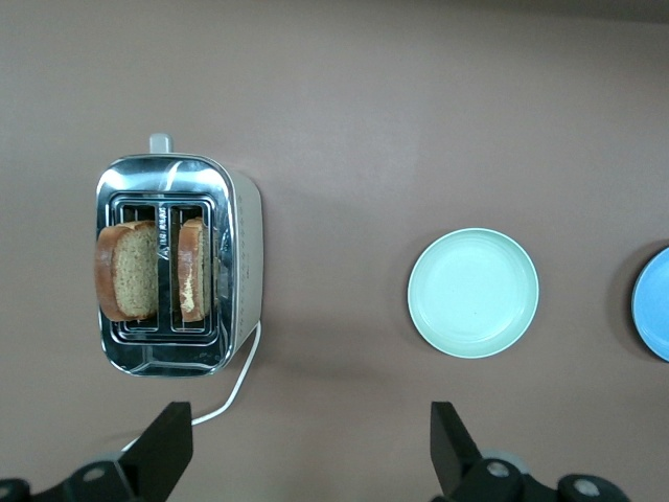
Query: Give me the range from the camera to pixel (374, 333).
Result: 63.7 cm
Query: Depth of pixel (465, 250) from the viewer?
Result: 61.9 cm
Query: Next: depth of pixel (447, 296) minus depth of pixel (195, 233).
Result: 22.0 cm
Query: So how far away from us is pixel (574, 155) in this picture?
Result: 61.2 cm
Query: Estimate the real-world distance between pixel (177, 114) and pixel (465, 250).
Result: 48.2 cm
Query: is the camera less than 150 cm away from pixel (482, 72)
Write 1 for yes and 0 for no.
Result: 1
